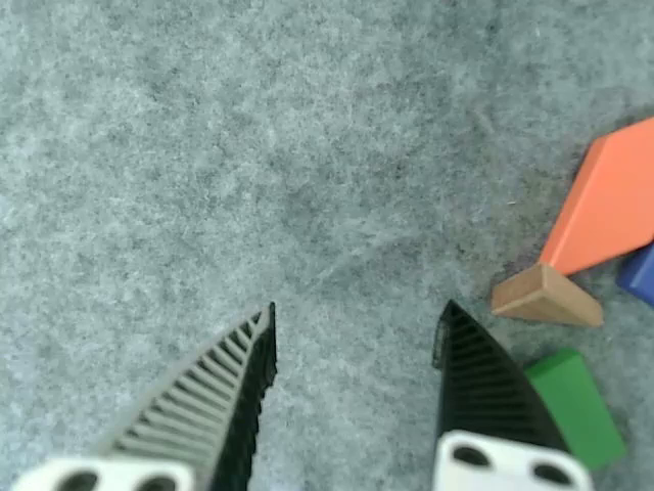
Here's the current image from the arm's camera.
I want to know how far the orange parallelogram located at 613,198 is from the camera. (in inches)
about 5.1 in

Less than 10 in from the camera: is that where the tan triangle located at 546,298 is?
yes

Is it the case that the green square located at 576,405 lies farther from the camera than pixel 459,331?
yes

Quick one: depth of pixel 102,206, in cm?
about 14.1 cm

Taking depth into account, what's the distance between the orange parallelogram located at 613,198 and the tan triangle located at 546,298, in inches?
about 1.5 in

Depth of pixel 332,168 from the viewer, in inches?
about 5.5 in

